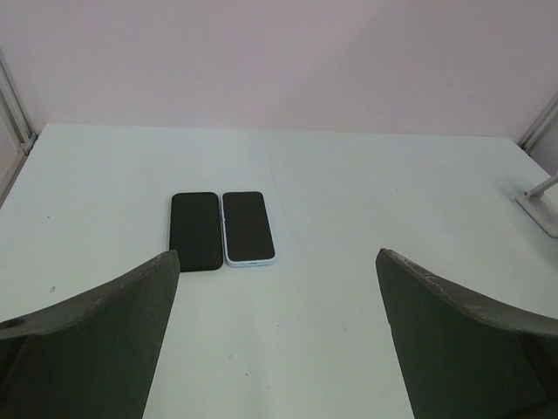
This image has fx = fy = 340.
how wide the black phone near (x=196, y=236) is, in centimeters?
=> roughly 7.5 centimeters
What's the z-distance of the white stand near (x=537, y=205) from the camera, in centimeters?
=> roughly 70.3 centimeters
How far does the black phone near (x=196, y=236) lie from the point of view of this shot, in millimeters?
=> roughly 510 millimeters
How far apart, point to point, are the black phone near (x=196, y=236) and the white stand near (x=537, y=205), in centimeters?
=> roughly 69.0 centimeters
